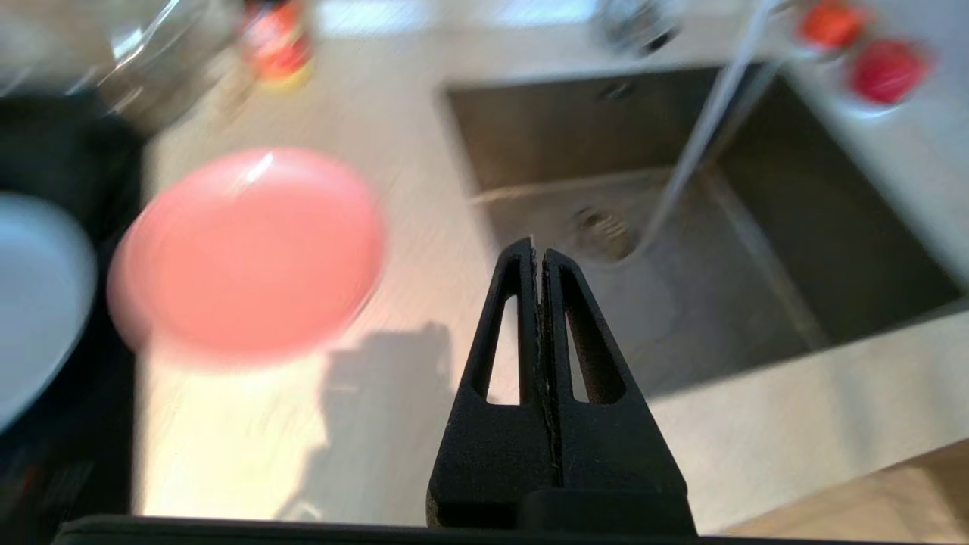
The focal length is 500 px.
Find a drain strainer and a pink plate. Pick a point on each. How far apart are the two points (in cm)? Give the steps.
Drain strainer: pixel (607, 239), depth ~ 74.7 cm
Pink plate: pixel (247, 263), depth ~ 40.9 cm
Offset across the image ~ 38.4 cm
Depth offset = 74.7 - 40.9 = 33.8 cm
Distance = sqrt(offset across the image**2 + depth offset**2) = sqrt(38.4**2 + 33.8**2) = 51.2 cm
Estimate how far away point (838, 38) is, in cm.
67.1
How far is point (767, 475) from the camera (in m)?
0.378
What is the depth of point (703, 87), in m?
0.690
